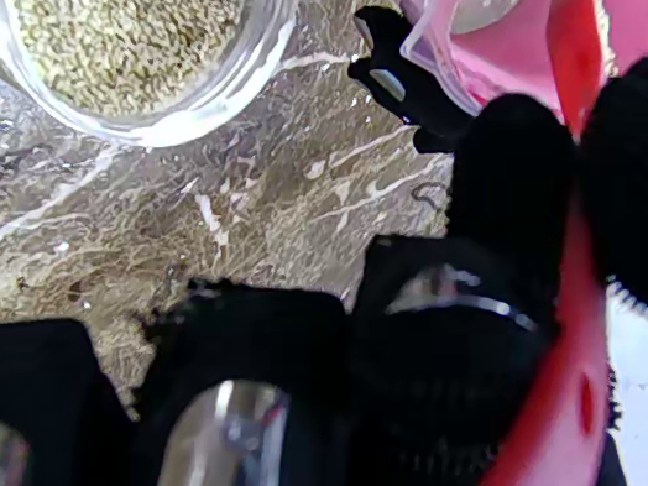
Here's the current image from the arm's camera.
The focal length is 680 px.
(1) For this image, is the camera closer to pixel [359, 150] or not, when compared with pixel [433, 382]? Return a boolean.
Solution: false
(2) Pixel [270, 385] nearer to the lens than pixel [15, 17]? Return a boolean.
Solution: true
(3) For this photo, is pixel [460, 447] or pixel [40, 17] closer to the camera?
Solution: pixel [460, 447]
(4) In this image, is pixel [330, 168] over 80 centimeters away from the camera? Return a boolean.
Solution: false
